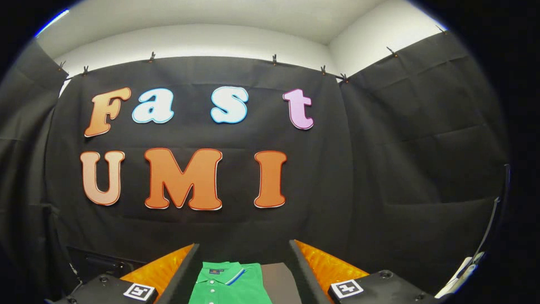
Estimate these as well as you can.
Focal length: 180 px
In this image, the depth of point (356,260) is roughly eighty centimetres.
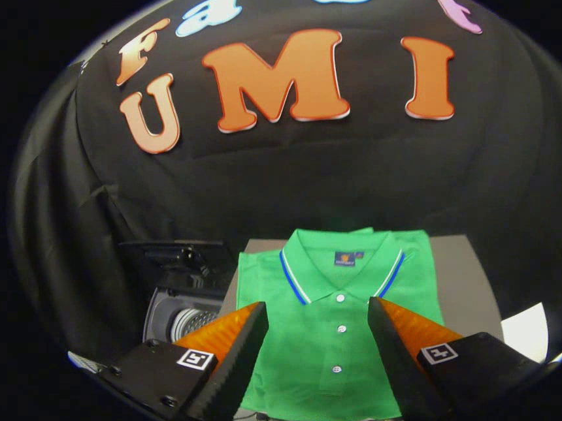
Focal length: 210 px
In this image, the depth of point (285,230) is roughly seventy-six centimetres.
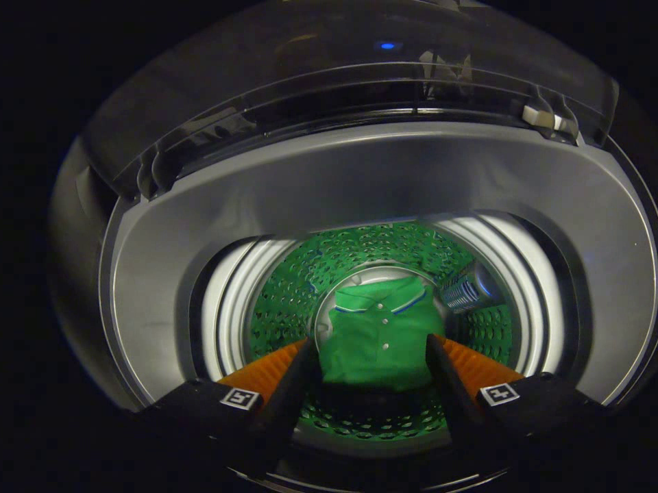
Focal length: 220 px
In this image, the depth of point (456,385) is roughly seven centimetres.
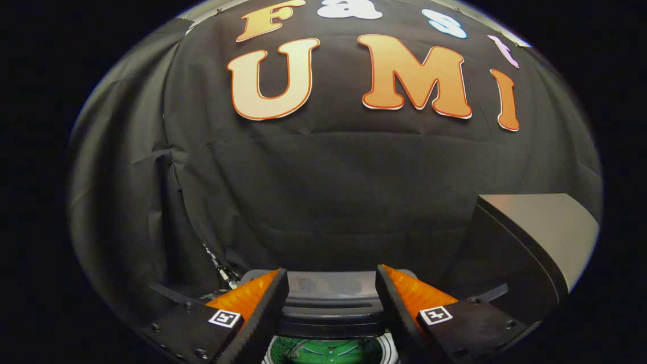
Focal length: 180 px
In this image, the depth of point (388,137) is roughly forty-eight centimetres.
